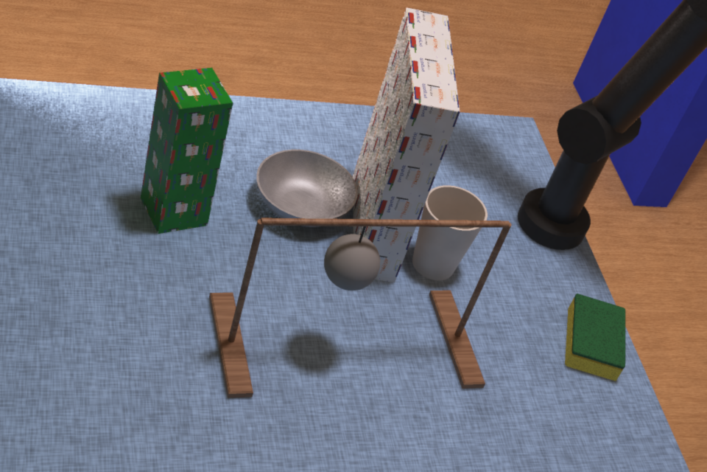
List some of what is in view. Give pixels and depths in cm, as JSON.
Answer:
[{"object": "bowl", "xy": [305, 186], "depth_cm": 166.2}, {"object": "cup", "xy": [446, 242], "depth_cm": 153.0}]

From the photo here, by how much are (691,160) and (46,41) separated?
1.734 m

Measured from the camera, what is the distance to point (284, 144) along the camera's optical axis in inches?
67.88

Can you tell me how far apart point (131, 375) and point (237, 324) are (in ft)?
0.455

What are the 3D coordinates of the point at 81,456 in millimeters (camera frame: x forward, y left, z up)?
(1264, 299, -242)

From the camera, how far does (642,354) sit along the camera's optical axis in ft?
8.963

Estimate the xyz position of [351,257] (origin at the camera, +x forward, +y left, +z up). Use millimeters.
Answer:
(1327, 2, -25)

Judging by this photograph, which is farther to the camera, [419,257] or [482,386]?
[419,257]

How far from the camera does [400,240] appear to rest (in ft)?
4.971

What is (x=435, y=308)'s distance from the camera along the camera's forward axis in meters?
1.545

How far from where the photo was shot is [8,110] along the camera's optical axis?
5.360 ft

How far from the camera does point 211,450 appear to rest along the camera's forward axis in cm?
130.9

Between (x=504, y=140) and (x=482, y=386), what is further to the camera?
(x=504, y=140)

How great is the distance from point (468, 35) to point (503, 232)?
2.265 metres

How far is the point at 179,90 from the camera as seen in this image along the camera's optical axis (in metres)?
1.409

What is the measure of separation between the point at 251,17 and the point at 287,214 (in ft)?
6.227

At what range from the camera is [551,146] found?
324.1 centimetres

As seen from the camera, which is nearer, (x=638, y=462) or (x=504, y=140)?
(x=638, y=462)
